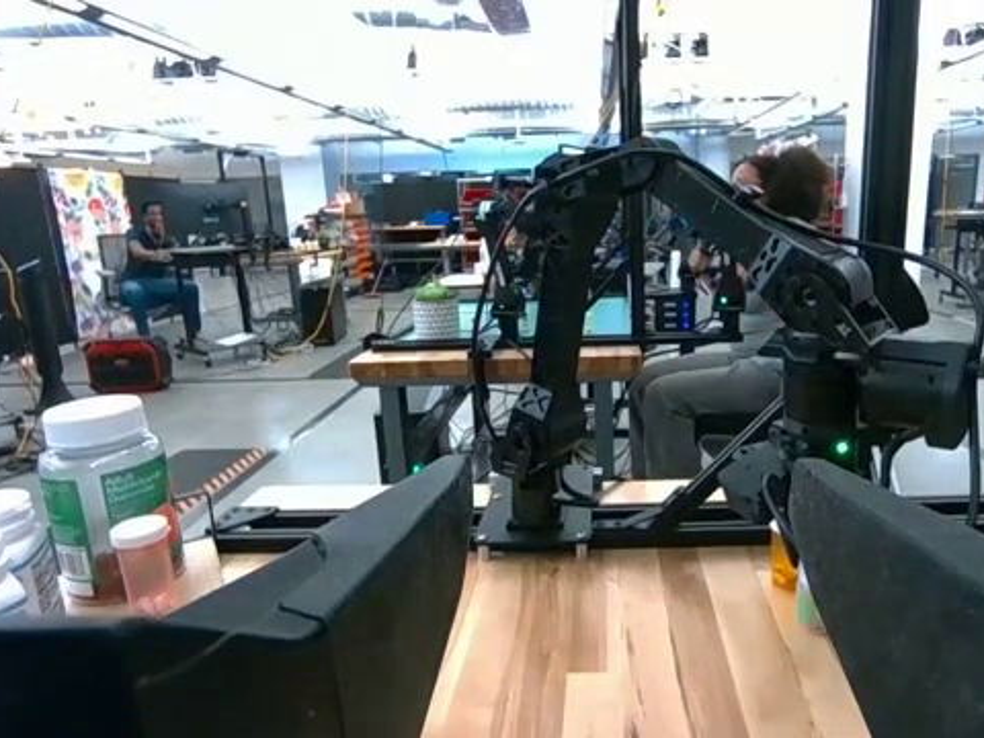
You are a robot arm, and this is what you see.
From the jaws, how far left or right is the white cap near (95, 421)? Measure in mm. I'd say 296 millimeters left.
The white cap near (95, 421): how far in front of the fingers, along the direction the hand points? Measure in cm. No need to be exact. 25 centimeters along the approach axis.
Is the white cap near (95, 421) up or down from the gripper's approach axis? The gripper should go down.
